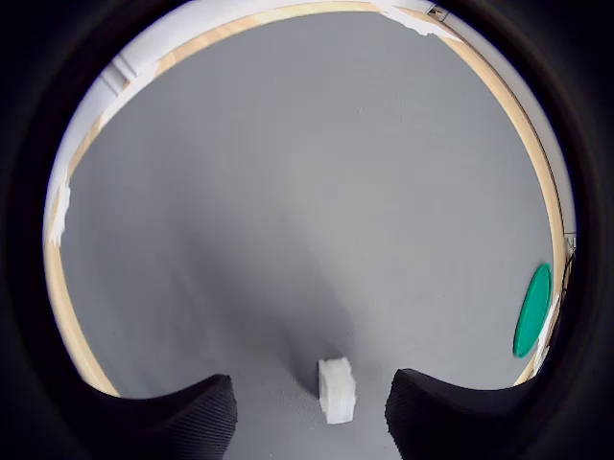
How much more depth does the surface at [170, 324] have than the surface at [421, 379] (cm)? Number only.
3.6
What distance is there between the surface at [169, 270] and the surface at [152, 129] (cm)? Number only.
7.6
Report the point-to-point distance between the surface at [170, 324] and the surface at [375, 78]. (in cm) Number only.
16.0
